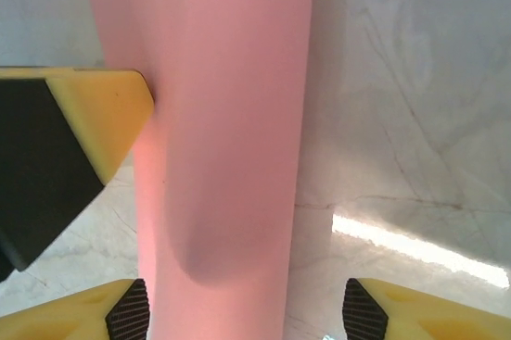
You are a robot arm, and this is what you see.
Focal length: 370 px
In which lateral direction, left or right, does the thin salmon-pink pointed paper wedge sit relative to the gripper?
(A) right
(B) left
B
